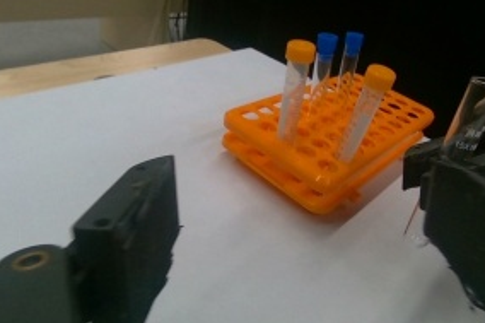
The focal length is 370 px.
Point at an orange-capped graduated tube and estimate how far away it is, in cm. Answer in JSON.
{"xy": [301, 48], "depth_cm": 26.8}
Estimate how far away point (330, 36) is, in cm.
30.9
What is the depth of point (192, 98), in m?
0.442
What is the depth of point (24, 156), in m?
0.304
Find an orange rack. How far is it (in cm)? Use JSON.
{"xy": [321, 180], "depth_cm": 28.8}
